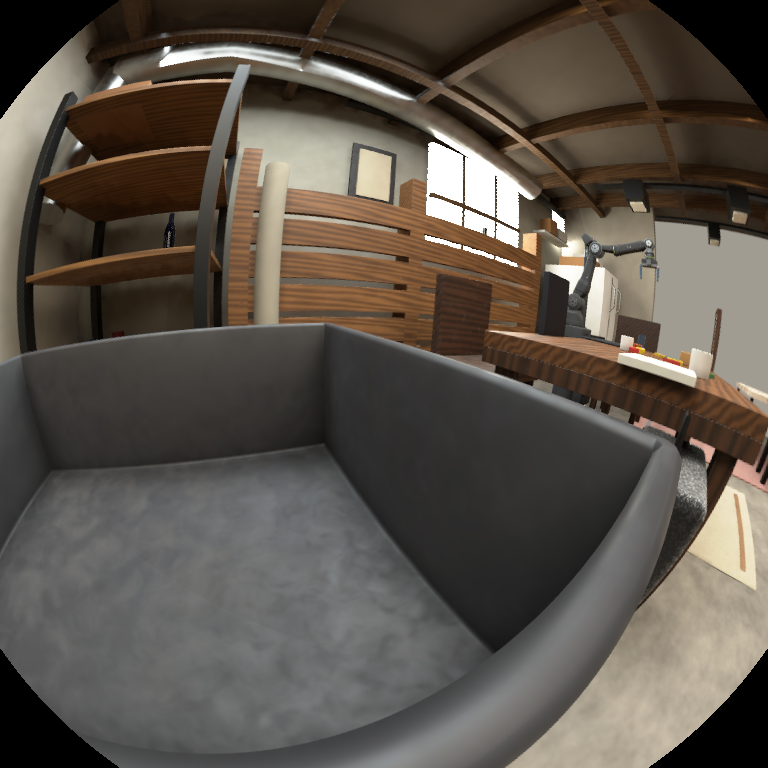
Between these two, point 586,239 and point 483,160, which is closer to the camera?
point 586,239

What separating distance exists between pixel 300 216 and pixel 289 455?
8.063ft

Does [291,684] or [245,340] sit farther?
[245,340]

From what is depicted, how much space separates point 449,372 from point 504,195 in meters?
4.259

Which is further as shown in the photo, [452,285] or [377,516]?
[452,285]

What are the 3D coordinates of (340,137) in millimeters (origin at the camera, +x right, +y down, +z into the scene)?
(-439, -2489, 2043)

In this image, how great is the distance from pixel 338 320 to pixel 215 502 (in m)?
1.852

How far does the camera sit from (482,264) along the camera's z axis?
2575 mm

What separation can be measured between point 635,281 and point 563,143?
2.537 meters

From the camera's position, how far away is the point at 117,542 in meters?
0.194

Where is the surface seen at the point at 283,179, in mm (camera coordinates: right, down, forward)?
(-679, -1382, 1463)

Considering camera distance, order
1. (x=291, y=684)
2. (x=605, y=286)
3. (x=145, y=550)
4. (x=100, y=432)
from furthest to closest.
(x=605, y=286)
(x=100, y=432)
(x=145, y=550)
(x=291, y=684)

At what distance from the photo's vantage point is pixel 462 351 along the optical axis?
6.731ft

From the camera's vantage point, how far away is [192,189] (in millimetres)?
1231

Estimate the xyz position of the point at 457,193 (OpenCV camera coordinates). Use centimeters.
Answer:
(87.9, -227.9, 274.8)

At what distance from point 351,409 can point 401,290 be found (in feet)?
6.671

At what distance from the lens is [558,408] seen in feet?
0.411

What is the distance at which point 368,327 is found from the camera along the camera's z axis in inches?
86.13

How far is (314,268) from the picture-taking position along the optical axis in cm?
184.8

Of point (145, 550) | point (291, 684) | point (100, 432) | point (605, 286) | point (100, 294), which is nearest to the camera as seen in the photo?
point (291, 684)

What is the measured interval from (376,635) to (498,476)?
7.14 inches

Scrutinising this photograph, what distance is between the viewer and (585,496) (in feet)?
0.357

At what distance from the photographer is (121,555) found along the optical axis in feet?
0.592
